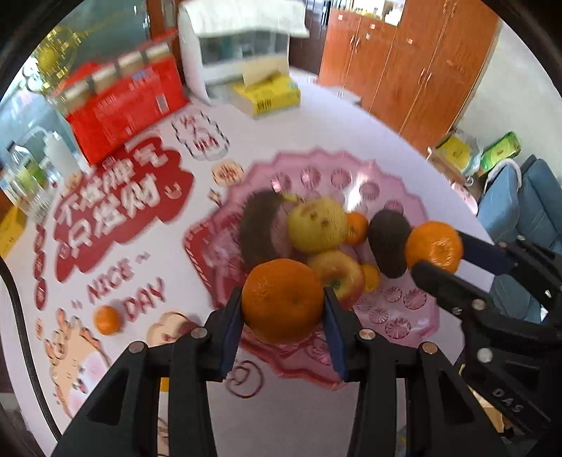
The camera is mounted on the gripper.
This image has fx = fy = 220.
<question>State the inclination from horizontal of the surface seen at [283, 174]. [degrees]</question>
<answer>48 degrees</answer>
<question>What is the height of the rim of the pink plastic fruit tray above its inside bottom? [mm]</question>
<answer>63 mm</answer>
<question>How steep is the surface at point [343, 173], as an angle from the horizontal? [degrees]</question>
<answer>47 degrees</answer>
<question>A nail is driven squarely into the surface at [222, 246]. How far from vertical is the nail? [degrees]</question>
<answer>44 degrees</answer>
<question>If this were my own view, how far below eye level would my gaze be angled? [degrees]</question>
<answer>60 degrees</answer>
